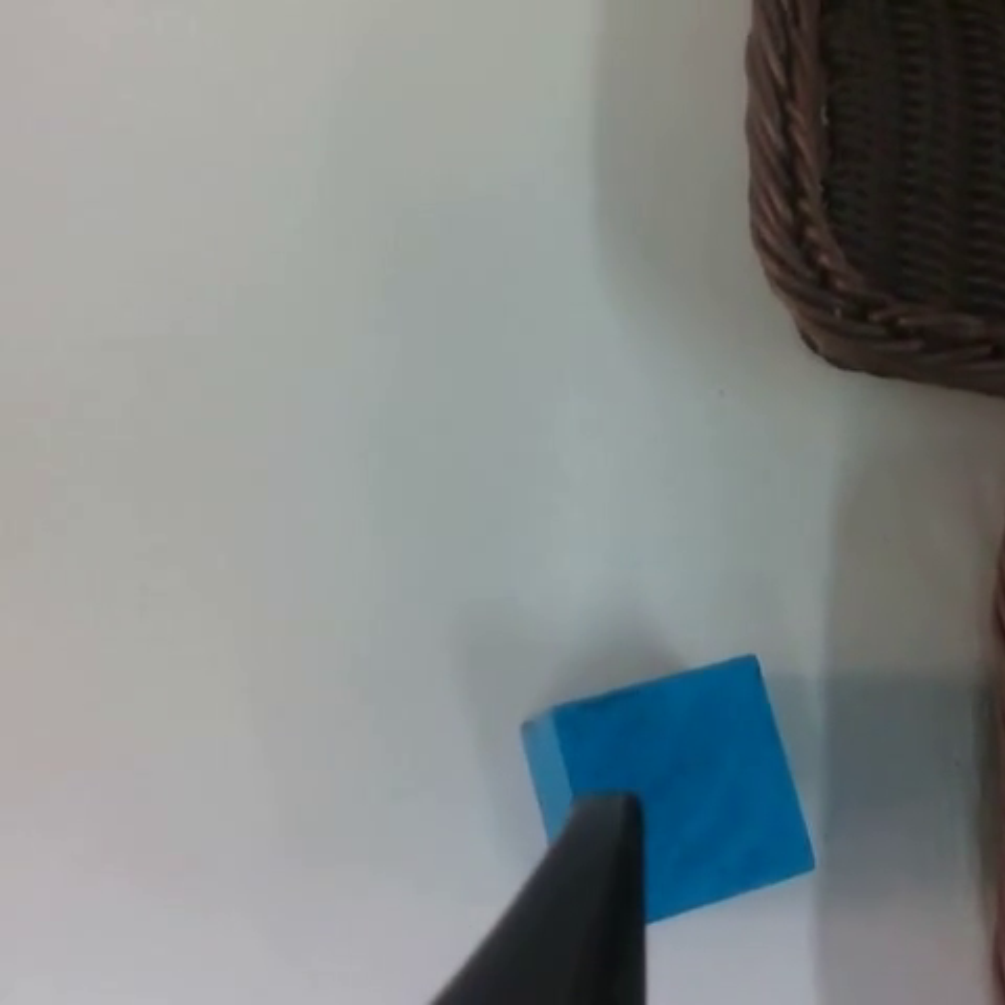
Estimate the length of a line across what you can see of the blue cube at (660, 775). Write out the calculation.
Actual size ~ 4.9 cm
Edges: (634, 685), (699, 906)
Size in pixels = sqrt((699 - 634)**2 + (906 - 685)**2) = 230 px
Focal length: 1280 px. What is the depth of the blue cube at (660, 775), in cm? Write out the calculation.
Distance from the camera = focal length * actual size / size in pixels = 1280 * 4.9 / 230 = 27.3 cm
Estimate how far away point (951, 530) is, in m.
0.367
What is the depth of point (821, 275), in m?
0.293
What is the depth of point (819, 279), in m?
0.293
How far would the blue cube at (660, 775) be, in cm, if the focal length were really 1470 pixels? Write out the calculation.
Distance from the camera = focal length * actual size / size in pixels = 1470 * 4.9 / 230 = 31.3 cm
